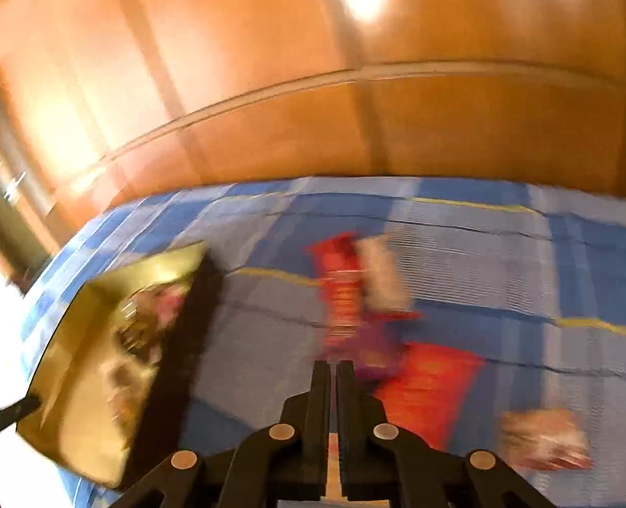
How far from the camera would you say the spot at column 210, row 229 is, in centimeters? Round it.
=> 47 cm.
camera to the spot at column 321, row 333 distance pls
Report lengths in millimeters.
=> 266 mm.
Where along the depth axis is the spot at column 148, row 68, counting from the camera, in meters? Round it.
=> 0.49 m.
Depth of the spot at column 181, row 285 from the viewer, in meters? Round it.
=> 0.34 m.
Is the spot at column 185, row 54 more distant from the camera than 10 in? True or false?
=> True.
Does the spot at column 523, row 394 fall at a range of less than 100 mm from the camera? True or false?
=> False.
